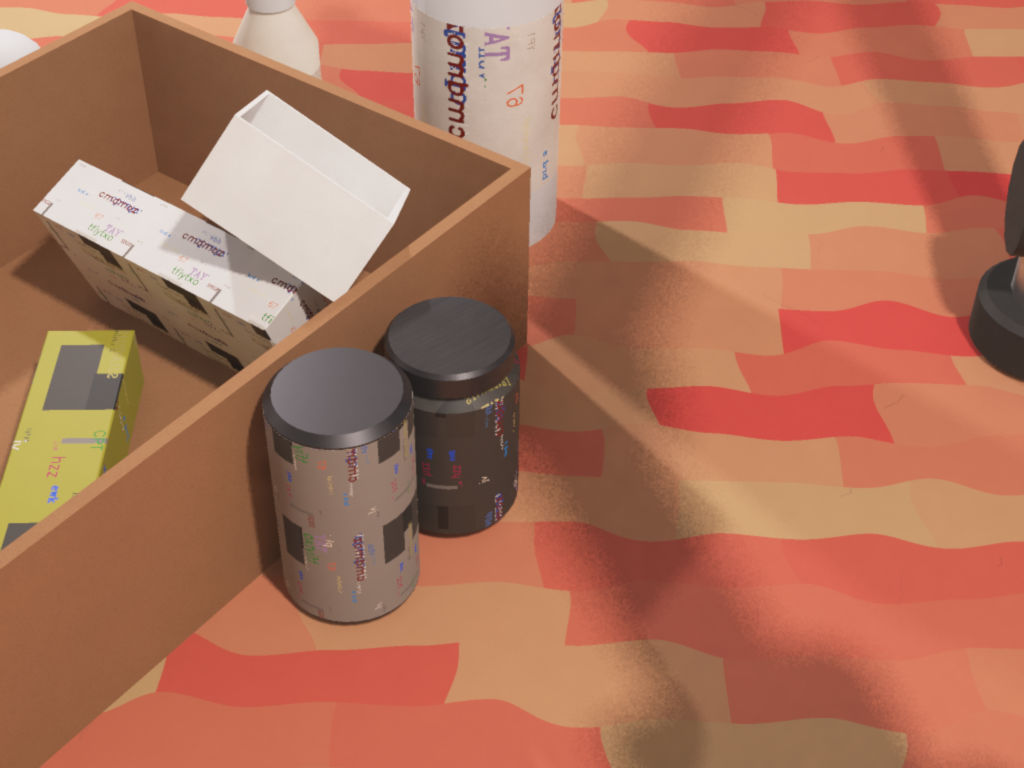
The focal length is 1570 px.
I need to know which of the box at (x=175, y=268) and the can at (x=344, y=482) is farther from the camera.

The box.

Can you tell if the jar at (x=460, y=410) is more than 10 in away from the camera?

yes

Guess how far pixel (x=1007, y=747) is from the lens.

Around 27.4 in.

